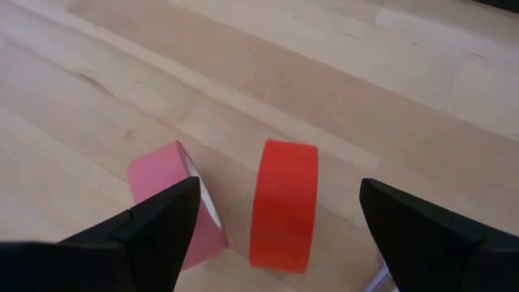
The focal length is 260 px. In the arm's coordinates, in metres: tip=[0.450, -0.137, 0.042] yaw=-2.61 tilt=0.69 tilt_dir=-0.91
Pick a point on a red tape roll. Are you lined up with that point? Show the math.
Red tape roll: at (283, 202)
Where the gripper would land if lowered vertically: (284, 191)
Gap right in the image ≈ 0.000 m
Gap up in the image ≈ -0.006 m
Image right, in the arm's axes = (cos(yaw), sin(yaw)) = (cos(-2.61), sin(-2.61)) = (-0.862, -0.507)
Image up, in the arm's axes = (-sin(yaw), cos(yaw)) = (0.507, -0.862)
Move = gap right · image right + gap up · image up = 0.000 · (-0.862, -0.507) + (-0.006) · (0.507, -0.862) = (-0.003, 0.005) m
Target = tip + move = (0.450, -0.137) + (-0.003, 0.005) = (0.447, -0.132) m
Distance to move = √((-0.003)² + 0.005²) = 0.006 m
Lined up (within 0.02 m)? 0.006 < 0.02, so yes
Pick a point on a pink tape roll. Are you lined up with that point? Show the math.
Pink tape roll: at (157, 171)
Where the gripper would land if lowered vertically: (284, 191)
Gap right in the image ≈ -0.054 m
Gap up in the image ≈ 0.009 m
Image right, in the arm's axes = (cos(yaw), sin(yaw)) = (cos(-2.61), sin(-2.61)) = (-0.862, -0.507)
Image up, in the arm's axes = (-sin(yaw), cos(yaw)) = (0.507, -0.862)
Move = gap right · image right + gap up · image up = -0.054 · (-0.862, -0.507) + 0.009 · (0.507, -0.862) = (0.051, 0.020) m
Target = tip + move = (0.450, -0.137) + (0.051, 0.020) = (0.501, -0.117) m
Distance to move = √(0.051² + 0.020²) = 0.055 m
Lined up (within 0.02 m)? 0.055 ≥ 0.02, so no
